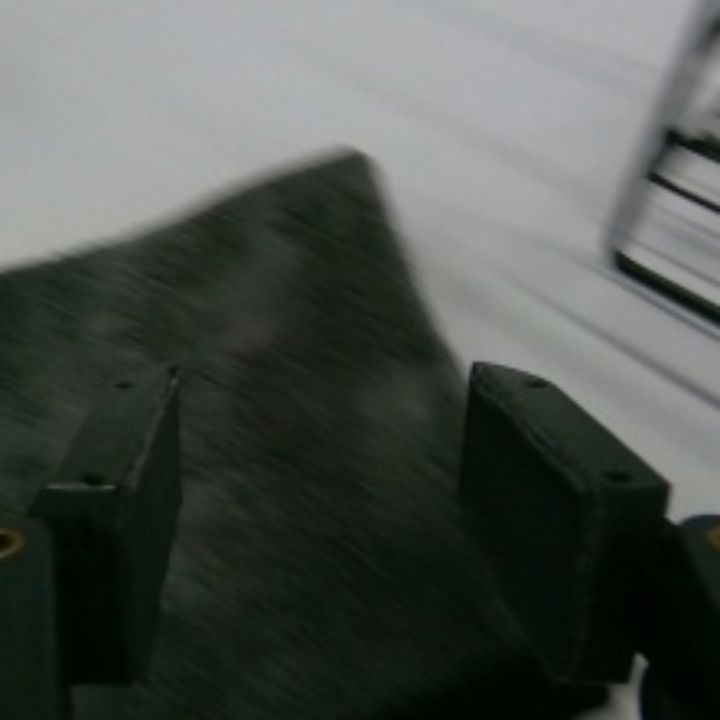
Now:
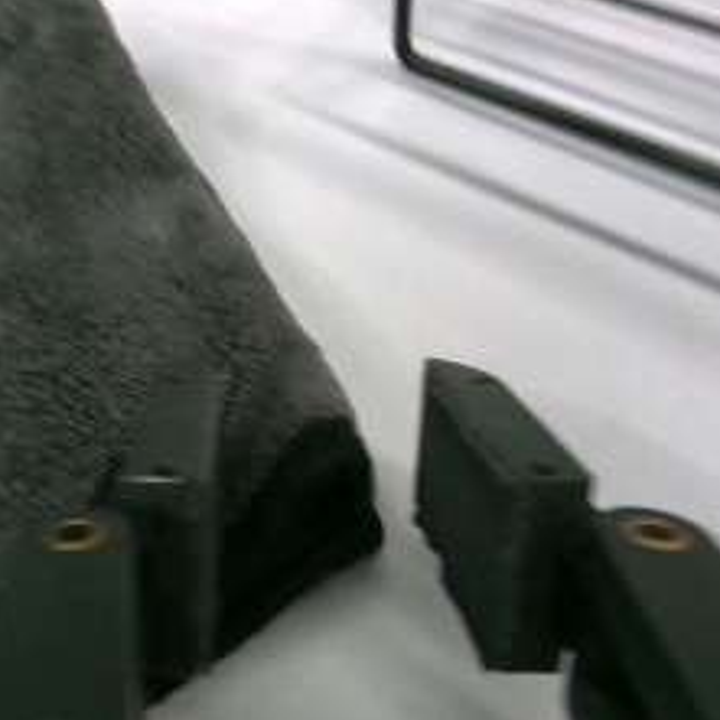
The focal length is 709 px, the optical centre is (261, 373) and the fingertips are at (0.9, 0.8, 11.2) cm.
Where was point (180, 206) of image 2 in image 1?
[438, 391]
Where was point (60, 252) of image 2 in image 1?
[343, 420]
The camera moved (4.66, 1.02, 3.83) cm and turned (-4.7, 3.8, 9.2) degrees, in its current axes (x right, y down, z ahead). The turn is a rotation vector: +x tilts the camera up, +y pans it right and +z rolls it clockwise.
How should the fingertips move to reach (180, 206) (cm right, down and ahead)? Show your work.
Match in image 1: (438, 391)
Lens distortion: small
Without the rotation = (438, 391) rotated by (4.7, -3.8, -9.2) degrees = (385, 309)
Shift in x = 385 − 180 = 205 px
Pixels from centre = 385 − 261 = 124 px
Depth = (focal length × move right − pixels from centre × move ahead) / shift = (709 × 4.66 − 124 × 3.83) / 205 = (3303.94 − 474.92) / 205 = 2829.02 / 205 = 13.8 cm
Right of the camera = (x − centre x) × depth / focal length = (180 − 261) × 13.8 / 709 = -1.6 cm
Down from the camera = (y − centre y) × depth / focal length = (206 − 373) × 13.8 / 709 = -3.3 cm
Offset = (right, down, depth) − fingertips = (-1.6, -3.3, 13.8) − (0.9, 0.8, 11.2) = (-2.5, -4.1, 2.6) cm
Between the fingers? no
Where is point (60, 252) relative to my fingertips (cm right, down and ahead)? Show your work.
Match in image 1: (343, 420)
Lens distortion: small
Without the rotation = (343, 420) rotated by (4.7, -3.8, -9.2) degrees = (297, 352)
Shift in x = 297 − 60 = 237 px
Pixels from centre = 297 − 261 = 36 px
Depth = (focal length × move right − pixels from centre × move ahead) / shift = (709 × 4.66 − 36 × 3.83) / 237 = (3303.94 − 137.88) / 237 = 3166.06 / 237 = 13.4 cm
Right of the camera = (x − centre x) × depth / focal length = (60 − 261) × 13.4 / 709 = -3.8 cm
Down from the camera = (y − centre y) × depth / focal length = (252 − 373) × 13.4 / 709 = -2.3 cm
Offset = (right, down, depth) − fingertips = (-3.8, -2.3, 13.4) − (0.9, 0.8, 11.2) = (-4.7, -3.1, 2.2) cm
Between the fingers? no
